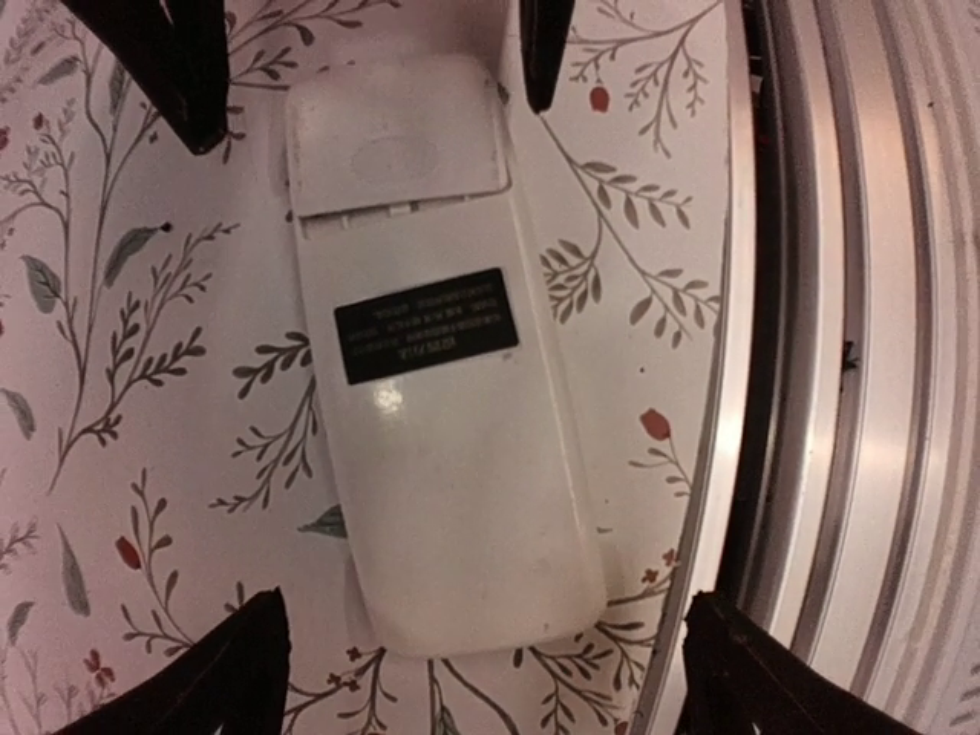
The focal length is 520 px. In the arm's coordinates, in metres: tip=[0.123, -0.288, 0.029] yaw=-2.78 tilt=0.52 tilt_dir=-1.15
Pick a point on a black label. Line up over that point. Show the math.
Black label: pixel (450, 320)
Spot straight below the gripper: (488, 606)
Gap right in the picture ≈ -0.007 m
Gap up in the picture ≈ 0.060 m
Picture right, in the arm's axes = (cos(yaw), sin(yaw)) = (cos(-2.78), sin(-2.78)) = (-0.935, -0.354)
Picture up, in the arm's axes = (-sin(yaw), cos(yaw)) = (0.354, -0.935)
Move = gap right × picture right + gap up × picture up = -0.007 × (-0.935, -0.354) + 0.060 × (0.354, -0.935) = (0.028, -0.054) m
New position = tip + move = (0.123, -0.288) + (0.028, -0.054) = (0.151, -0.342) m
Distance to move = √(0.028² + (-0.054)²) = 0.061 m
Lined up before moving (within 0.02 m)? 0.061 ≥ 0.02, so no
